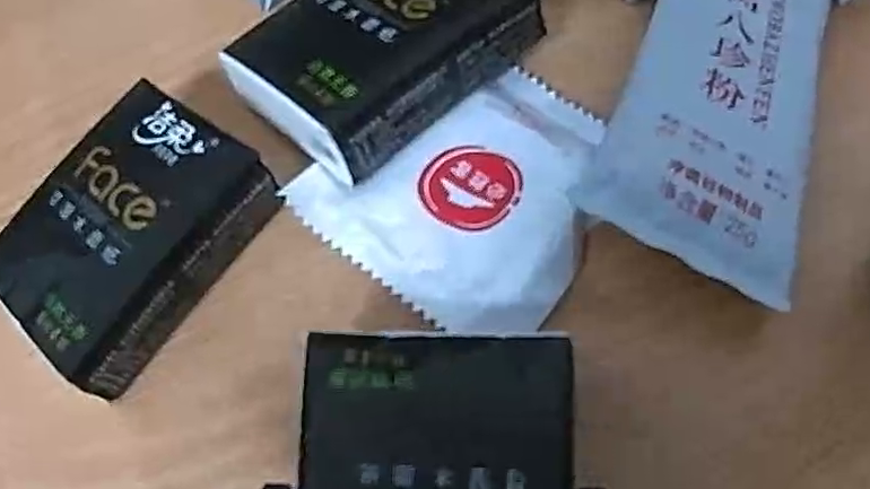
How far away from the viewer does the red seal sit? 0.143 m
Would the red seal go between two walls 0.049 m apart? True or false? true
